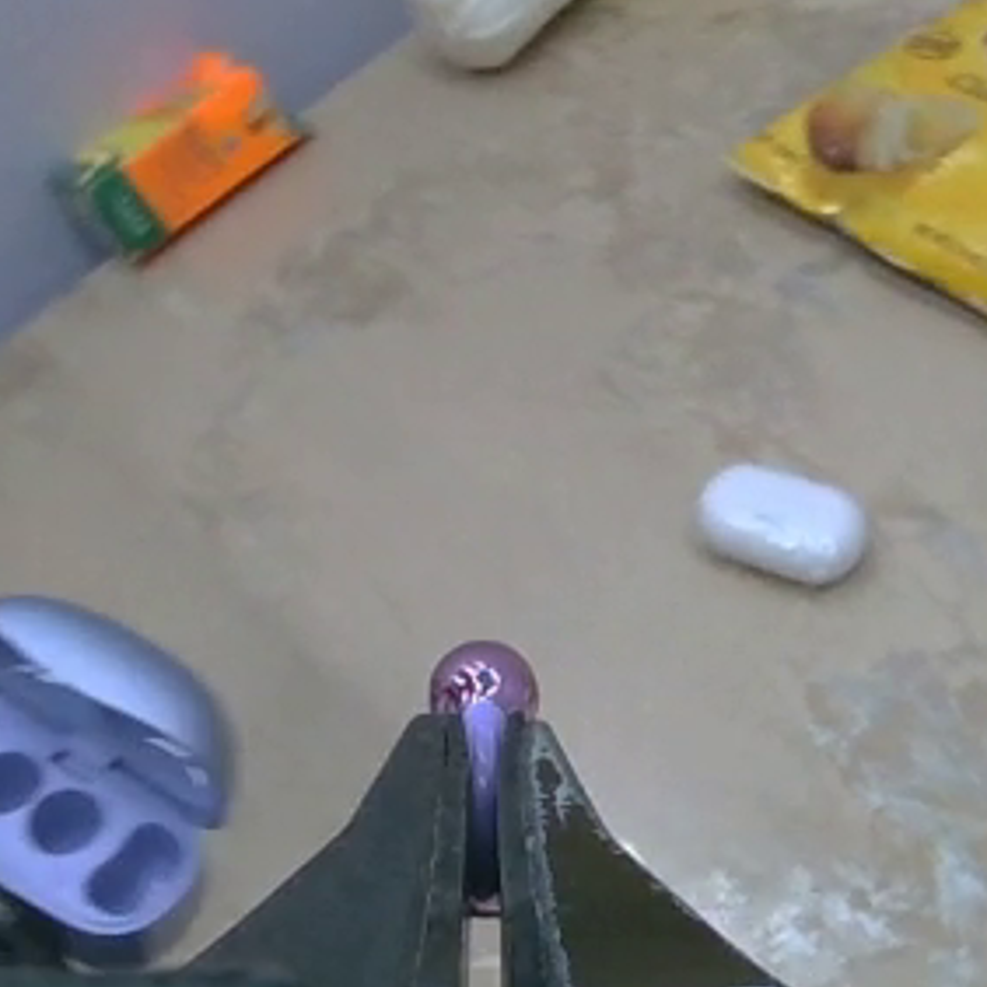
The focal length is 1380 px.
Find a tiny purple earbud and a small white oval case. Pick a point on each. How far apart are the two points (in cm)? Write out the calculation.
Tiny purple earbud: at (481, 680), depth ≈ 14.9 cm
Small white oval case: at (785, 523), depth ≈ 51.8 cm
Offset in the image plane ≈ 11.4 cm
Depth offset = 51.8 - 14.9 = 36.9 cm
Distance = √(offset in the image plane² + depth offset²) = √(11.4² + 36.9²) = 38.6 cm
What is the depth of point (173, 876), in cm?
23.6
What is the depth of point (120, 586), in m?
0.625
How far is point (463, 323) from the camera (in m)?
0.666
